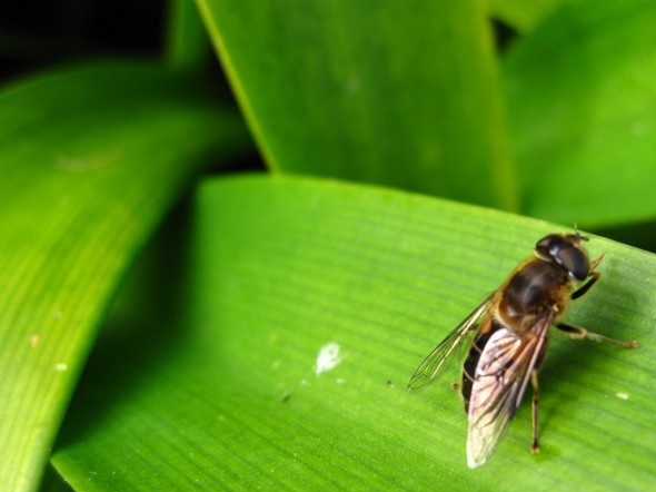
the fly depth (from camera): 2.4in
point column 335, row 131 camera range: 3.1in
camera depth of point column 338, row 295: 2.6in
point column 470, row 246 camera range: 2.5in
range to point column 618, row 385: 2.2in
